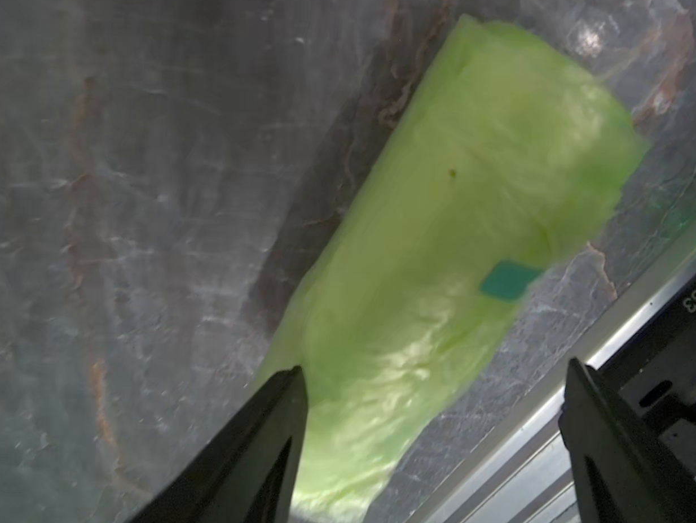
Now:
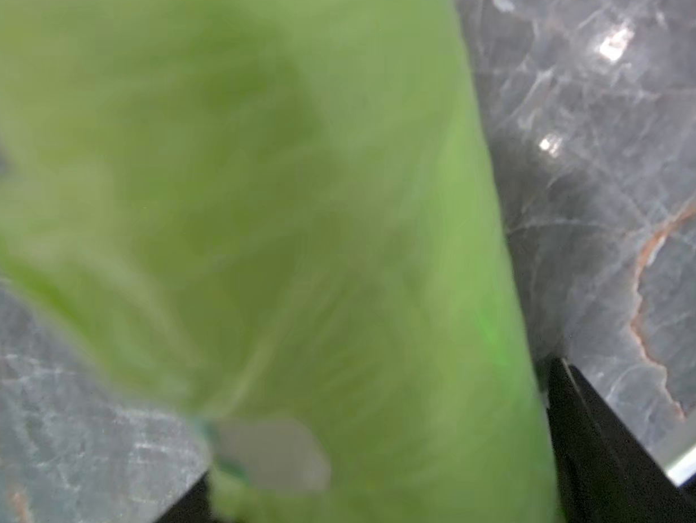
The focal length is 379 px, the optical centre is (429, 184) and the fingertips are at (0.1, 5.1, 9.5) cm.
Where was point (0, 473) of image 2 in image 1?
[85, 345]
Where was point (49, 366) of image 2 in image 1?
[143, 247]
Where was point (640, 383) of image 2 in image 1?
[586, 266]
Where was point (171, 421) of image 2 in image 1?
[234, 297]
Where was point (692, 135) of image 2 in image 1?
[621, 79]
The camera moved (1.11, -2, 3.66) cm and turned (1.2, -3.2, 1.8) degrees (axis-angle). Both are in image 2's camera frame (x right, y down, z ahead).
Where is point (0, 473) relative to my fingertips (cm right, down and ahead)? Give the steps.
Match in image 1: (85, 345)
Lens distortion: small
Corrected for the turn = (85, 345) rotated by (-1.2, 3.2, -1.8) degrees = (124, 357)
Disparity in x = 124 - 0 = 124 px
Pixels from centre = 124 - 429 = -305 px
Depth = (focal length * move right - pixels from centre * move ahead) / disparity = (379 * 1.11 - (-305) * 3.66) / 124 = (420.69 - (-1116.3)) / 124 = 1536.99 / 124 = 12.4 cm
Right of the camera ≈ -14.1 cm
Down from the camera ≈ 8.8 cm
From the fingertips = (right, down, depth) - fingertips = (-14.1, 8.8, 12.4) - (0.1, 5.1, 9.5) = (-14.2, 3.7, 2.9) cm
Between the fingers? no
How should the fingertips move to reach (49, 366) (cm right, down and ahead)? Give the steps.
Match in image 1: (143, 247)
Lens distortion: small
Corrected for the turn = (143, 247) rotated by (-1.2, 3.2, -1.8) degrees = (176, 261)
Disparity in x = 176 - 49 = 127 px
Pixels from centre = 176 - 429 = -253 px
Depth = (focal length * move right - pixels from centre * move ahead) / disparity = (379 * 1.11 - (-253) * 3.66) / 127 = (420.69 - (-925.98)) / 127 = 1346.67 / 127 = 10.6 cm
Right of the camera ≈ -10.7 cm
Down from the camera ≈ 4.8 cm
From the fingertips = (right, down, depth) - fingertips = (-10.7, 4.8, 10.6) - (0.1, 5.1, 9.5) = (-10.8, -0.3, 1.1) cm
Between the fingers? no
